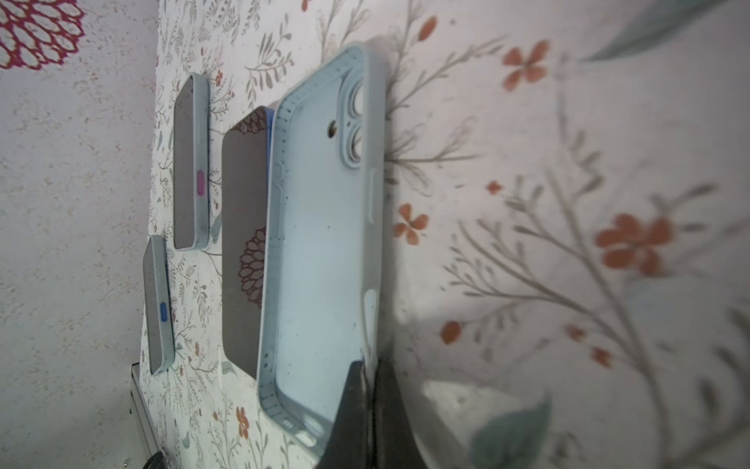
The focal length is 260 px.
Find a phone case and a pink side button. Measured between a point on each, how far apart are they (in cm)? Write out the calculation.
Phone case: pixel (154, 258), depth ~ 31.2 cm
Pink side button: pixel (201, 176), depth ~ 22.7 cm
Gap across the image ~ 13.5 cm
Depth gap = 31.2 - 22.7 = 8.5 cm
Straight-line distance = sqrt(gap across the image**2 + depth gap**2) = sqrt(13.5**2 + 8.5**2) = 16.0 cm
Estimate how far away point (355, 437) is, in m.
0.06
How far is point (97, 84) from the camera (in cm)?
39.7
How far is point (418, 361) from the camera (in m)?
0.09
